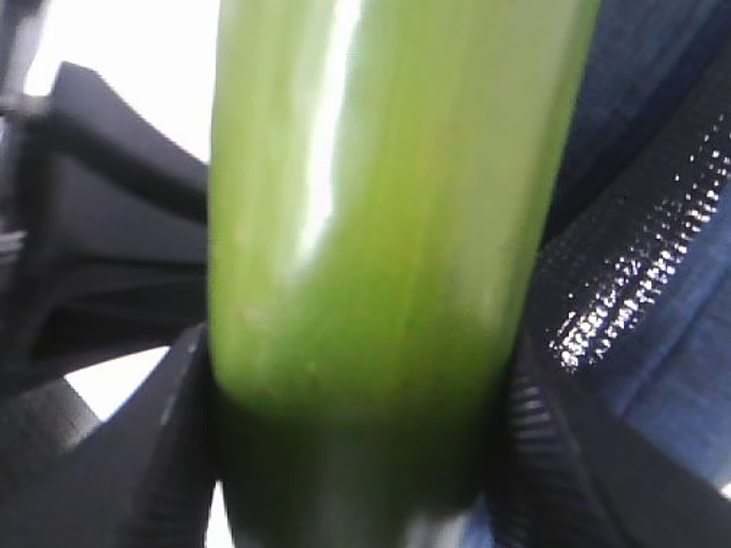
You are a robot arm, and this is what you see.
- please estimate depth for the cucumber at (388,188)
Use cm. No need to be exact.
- 8 centimetres
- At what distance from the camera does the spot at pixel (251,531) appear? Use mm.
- 112 millimetres
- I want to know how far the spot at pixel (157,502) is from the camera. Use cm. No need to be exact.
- 8 centimetres
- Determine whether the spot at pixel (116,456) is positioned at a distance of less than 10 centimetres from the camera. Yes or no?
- Yes
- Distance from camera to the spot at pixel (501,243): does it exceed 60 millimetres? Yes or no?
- Yes
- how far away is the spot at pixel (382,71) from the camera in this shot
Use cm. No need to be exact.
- 7 centimetres
